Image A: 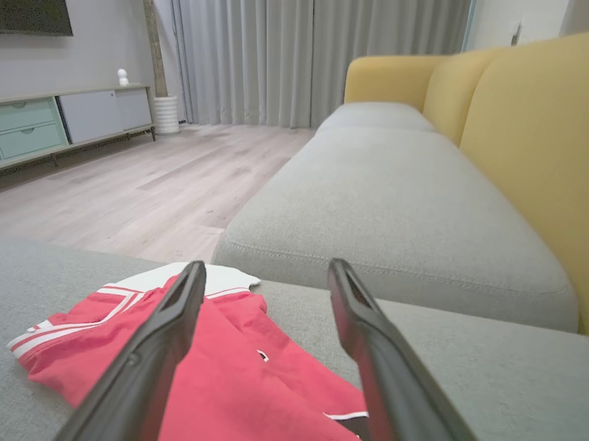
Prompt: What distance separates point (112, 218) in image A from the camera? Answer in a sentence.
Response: Point (112, 218) in image A appears at a camera distance of 131.2 centimetres.

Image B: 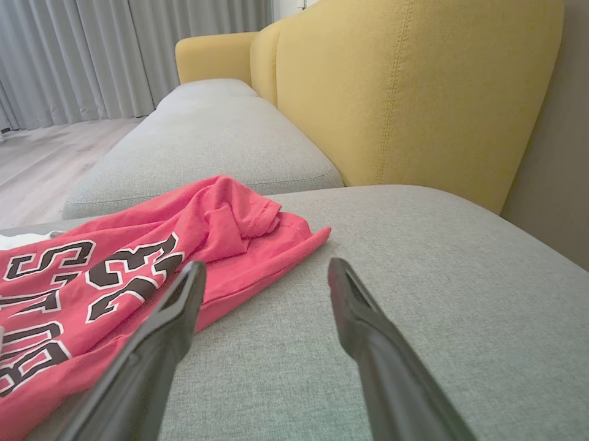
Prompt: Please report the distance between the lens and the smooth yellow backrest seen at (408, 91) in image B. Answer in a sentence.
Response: The picture puts the smooth yellow backrest seen at (408, 91) in image B at a depth of 50.6 centimetres.

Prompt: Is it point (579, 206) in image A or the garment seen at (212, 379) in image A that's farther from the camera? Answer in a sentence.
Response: Of point (579, 206) in image A and the garment seen at (212, 379) in image A, the one with the larger depth is point (579, 206) in image A.

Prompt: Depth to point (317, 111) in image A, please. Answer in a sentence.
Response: Seen from the camera, point (317, 111) in image A lies at a depth of 338.2 centimetres.

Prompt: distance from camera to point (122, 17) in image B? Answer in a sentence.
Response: Point (122, 17) in image B sits 280.2 centimetres from the camera.

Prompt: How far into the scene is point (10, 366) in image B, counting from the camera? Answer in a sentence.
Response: The distance from the camera to point (10, 366) in image B is 15.8 centimetres.

